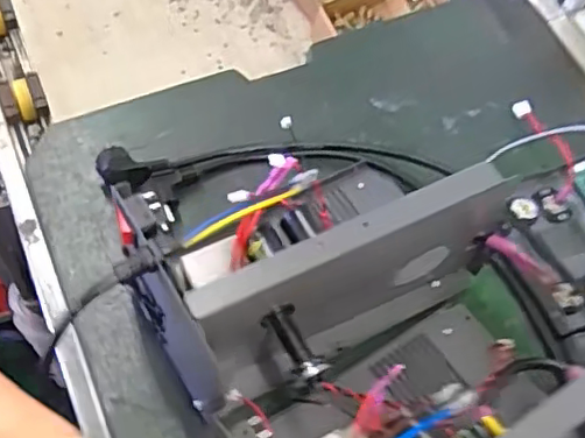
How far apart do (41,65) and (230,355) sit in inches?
19.98

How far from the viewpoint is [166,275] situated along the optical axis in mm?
435

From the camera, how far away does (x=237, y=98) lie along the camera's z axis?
29.44 inches

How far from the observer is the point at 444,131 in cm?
76.4

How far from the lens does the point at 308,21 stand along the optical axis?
93.5 cm

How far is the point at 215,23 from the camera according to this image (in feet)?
3.058

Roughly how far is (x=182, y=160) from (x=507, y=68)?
0.366 meters

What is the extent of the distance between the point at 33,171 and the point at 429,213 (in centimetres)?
40.6

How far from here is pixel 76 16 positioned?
3.021 feet

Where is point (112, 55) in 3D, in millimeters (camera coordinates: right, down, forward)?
(-237, -210, 871)

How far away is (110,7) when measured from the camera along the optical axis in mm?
929

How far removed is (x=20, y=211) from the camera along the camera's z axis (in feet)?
2.182

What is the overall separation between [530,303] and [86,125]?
18.59 inches

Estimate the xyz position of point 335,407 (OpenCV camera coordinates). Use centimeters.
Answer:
(3.4, 16.0, 56.3)

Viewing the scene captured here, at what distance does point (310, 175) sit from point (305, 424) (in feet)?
0.681

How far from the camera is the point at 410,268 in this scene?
0.583 meters

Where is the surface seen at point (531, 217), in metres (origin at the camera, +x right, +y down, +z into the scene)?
(0.214, 0.005, 0.686)
